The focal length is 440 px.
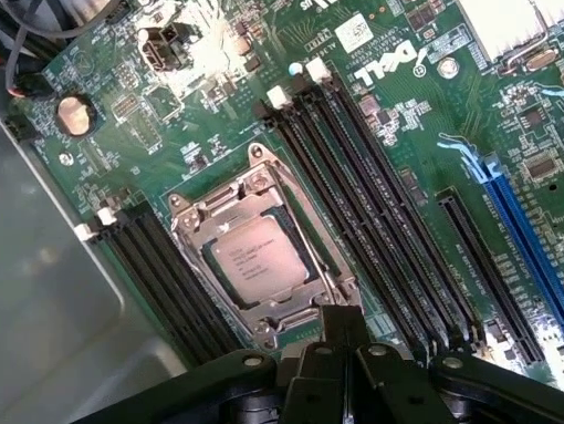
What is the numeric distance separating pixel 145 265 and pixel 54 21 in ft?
0.471

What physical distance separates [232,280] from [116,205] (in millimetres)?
79

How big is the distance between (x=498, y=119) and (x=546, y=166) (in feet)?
0.093

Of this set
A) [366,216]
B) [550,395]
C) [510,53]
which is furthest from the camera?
[366,216]

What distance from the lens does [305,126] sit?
0.194m

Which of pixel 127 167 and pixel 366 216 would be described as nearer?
pixel 366 216

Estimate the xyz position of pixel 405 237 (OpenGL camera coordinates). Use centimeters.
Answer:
(5.7, -1.2, -19.9)

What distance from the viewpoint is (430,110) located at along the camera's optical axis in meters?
0.179

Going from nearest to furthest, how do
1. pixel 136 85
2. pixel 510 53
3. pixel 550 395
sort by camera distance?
pixel 550 395 < pixel 510 53 < pixel 136 85

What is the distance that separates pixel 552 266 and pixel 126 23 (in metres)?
0.226

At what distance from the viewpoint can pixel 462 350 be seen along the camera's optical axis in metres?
0.201

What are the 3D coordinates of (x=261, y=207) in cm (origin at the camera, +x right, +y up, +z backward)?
(-1.0, 0.2, -21.0)

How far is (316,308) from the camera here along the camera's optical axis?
224 mm

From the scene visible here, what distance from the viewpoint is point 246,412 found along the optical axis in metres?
0.100

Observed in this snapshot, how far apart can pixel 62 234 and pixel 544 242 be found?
24.5 cm

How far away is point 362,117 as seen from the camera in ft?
0.614

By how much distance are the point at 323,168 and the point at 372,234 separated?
0.038m

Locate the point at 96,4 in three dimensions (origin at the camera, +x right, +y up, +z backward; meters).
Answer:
(-0.096, 0.108, -0.226)

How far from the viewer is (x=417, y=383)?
0.090 meters

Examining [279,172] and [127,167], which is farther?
[127,167]

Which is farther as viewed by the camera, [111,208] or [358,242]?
[111,208]

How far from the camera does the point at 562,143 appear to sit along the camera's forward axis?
0.168 metres

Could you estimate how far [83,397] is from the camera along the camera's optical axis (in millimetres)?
219
